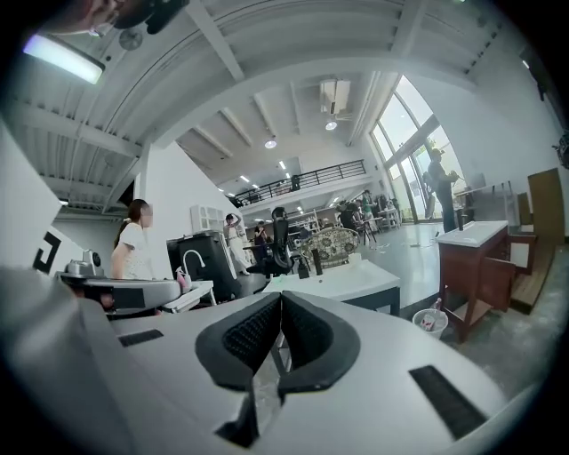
As for point 315,243 and point 356,294, the farther away is point 315,243.
Point 374,149 lies at a distance from point 175,262 of about 23.6ft.
Point 175,262 sits 5.0ft from the camera.
Point 162,191 appears at a camera distance of 6.8ft.
As for point 178,207 and point 333,151, the farther away is point 333,151.
The camera sees point 374,149 at a depth of 15.1ft.
